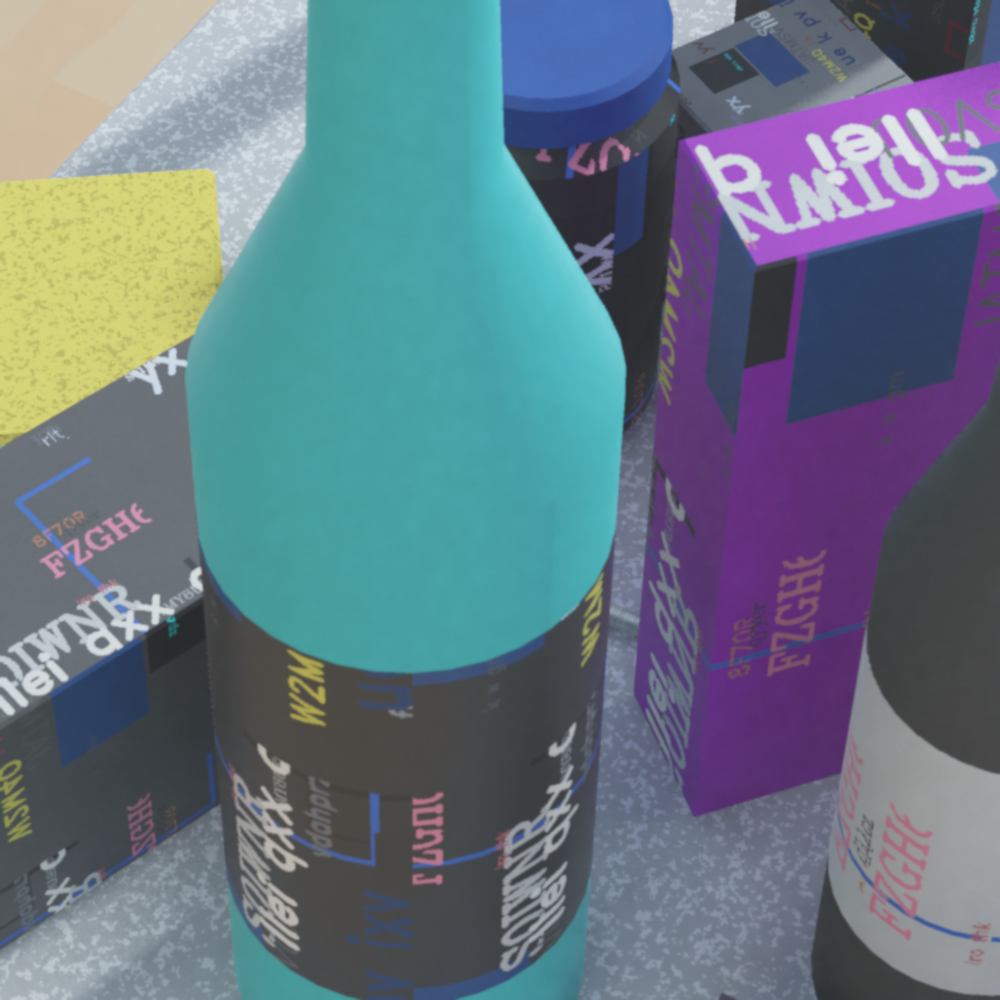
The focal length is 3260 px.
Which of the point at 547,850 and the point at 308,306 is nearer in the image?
the point at 308,306

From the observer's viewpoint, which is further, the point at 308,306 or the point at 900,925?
the point at 900,925

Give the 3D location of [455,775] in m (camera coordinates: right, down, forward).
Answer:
(-0.008, 0.050, 0.592)

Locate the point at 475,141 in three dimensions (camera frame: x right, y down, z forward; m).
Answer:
(-0.004, -0.056, 0.506)

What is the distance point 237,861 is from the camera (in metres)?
0.647

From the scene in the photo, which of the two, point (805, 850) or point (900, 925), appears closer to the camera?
point (900, 925)

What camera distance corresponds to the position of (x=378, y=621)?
0.555 metres

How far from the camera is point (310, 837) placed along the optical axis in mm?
612

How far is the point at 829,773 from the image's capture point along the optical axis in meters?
0.735

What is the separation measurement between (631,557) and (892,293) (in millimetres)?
177

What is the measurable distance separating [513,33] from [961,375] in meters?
0.139

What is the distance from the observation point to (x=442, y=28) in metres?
0.485

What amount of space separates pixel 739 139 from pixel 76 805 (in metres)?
0.202

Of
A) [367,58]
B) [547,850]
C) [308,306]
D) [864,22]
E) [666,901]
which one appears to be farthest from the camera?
[864,22]

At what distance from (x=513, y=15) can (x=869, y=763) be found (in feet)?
0.641

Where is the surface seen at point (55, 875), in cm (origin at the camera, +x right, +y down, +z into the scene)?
(-9.5, 8.0, 69.9)

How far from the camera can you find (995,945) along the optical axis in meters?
0.640

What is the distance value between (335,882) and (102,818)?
94 millimetres

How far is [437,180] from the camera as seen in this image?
50.7cm

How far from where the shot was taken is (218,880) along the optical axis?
716 mm

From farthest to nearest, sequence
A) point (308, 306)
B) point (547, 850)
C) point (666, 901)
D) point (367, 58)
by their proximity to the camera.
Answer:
point (666, 901) → point (547, 850) → point (308, 306) → point (367, 58)

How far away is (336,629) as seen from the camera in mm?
559

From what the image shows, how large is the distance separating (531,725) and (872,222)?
11.2 cm
